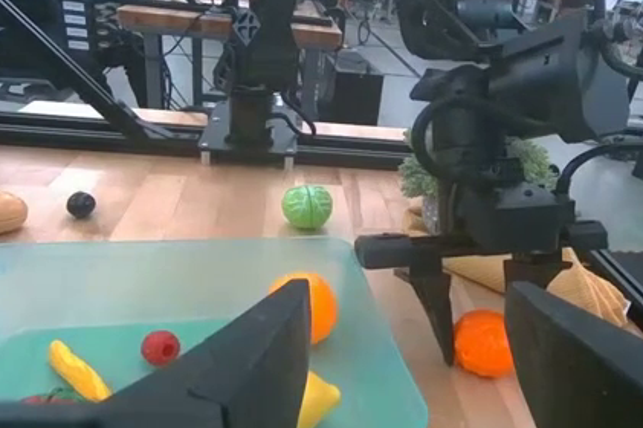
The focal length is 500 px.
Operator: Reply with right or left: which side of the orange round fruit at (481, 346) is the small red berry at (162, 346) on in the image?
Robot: left
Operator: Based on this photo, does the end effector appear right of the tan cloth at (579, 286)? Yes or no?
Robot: no
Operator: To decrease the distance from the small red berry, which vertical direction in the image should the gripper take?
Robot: down
